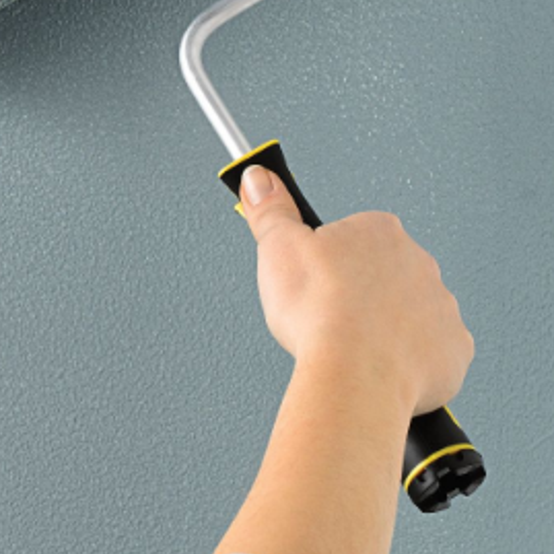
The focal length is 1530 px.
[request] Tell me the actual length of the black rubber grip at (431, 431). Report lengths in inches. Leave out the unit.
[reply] 6.0
